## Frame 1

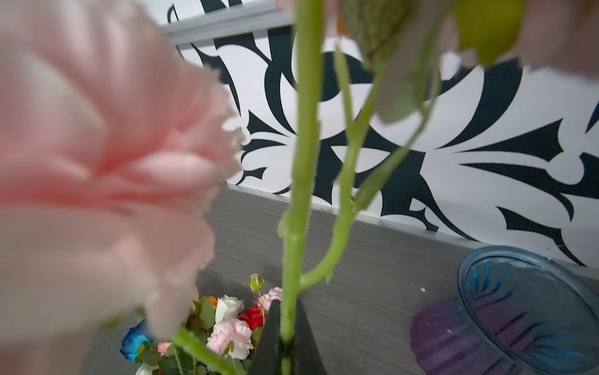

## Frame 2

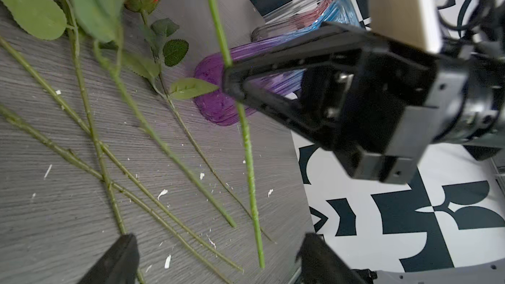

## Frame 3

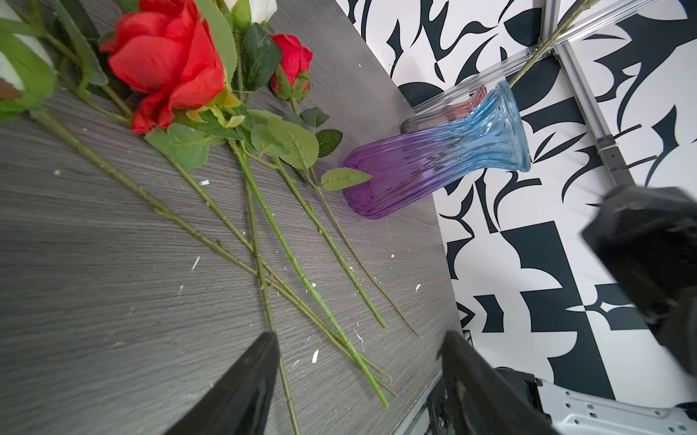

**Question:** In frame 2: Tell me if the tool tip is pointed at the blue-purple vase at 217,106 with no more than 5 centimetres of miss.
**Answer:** Nope

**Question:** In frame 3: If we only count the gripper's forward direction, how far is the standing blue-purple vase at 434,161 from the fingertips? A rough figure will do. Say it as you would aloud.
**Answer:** Twenty-four centimetres

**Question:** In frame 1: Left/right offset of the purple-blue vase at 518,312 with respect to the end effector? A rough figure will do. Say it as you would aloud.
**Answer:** Right: twenty-one centimetres

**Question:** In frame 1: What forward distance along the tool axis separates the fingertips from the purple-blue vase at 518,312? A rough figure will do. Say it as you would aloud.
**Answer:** Six centimetres

